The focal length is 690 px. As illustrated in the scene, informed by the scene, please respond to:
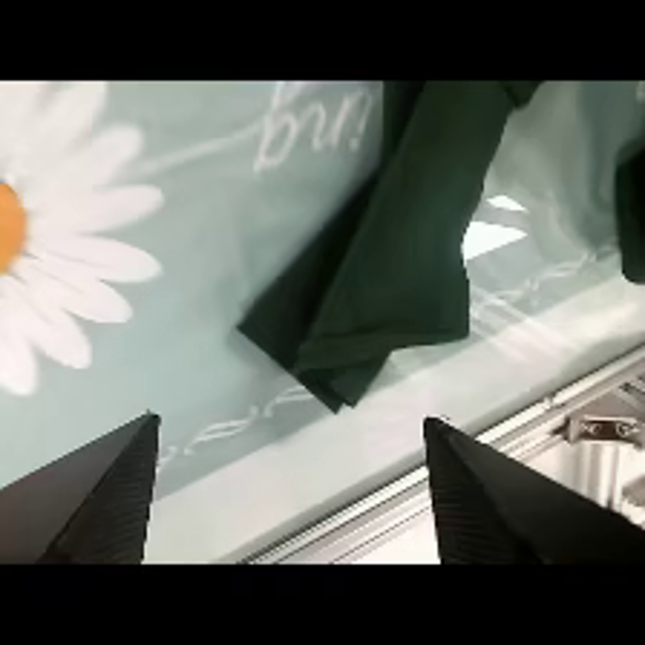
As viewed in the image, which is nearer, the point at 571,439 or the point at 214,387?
the point at 214,387

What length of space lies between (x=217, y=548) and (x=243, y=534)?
0.044 ft

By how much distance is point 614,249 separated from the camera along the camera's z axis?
13.86 inches

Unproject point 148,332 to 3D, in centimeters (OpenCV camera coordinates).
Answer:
(-5.6, 0.0, 25.4)

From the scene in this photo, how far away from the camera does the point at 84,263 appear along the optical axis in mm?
232

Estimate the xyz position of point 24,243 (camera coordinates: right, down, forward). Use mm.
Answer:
(-88, -29, 220)

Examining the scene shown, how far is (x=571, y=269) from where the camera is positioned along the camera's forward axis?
0.343 meters

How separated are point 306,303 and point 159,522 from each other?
11.3 centimetres

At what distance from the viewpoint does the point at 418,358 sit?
0.322 m

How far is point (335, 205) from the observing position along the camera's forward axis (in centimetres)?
26.7

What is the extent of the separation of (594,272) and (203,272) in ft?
0.689

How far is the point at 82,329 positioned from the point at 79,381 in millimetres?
20

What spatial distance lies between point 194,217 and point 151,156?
26 mm

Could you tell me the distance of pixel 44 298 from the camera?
0.756 feet

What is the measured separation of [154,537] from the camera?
0.973 feet

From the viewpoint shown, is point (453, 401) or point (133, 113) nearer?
point (133, 113)

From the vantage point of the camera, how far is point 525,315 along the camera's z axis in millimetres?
343

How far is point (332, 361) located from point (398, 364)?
0.126ft

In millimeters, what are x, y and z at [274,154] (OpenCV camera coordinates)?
(-9, -64, 248)

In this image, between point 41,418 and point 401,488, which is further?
point 401,488

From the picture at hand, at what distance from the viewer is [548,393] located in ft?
1.245
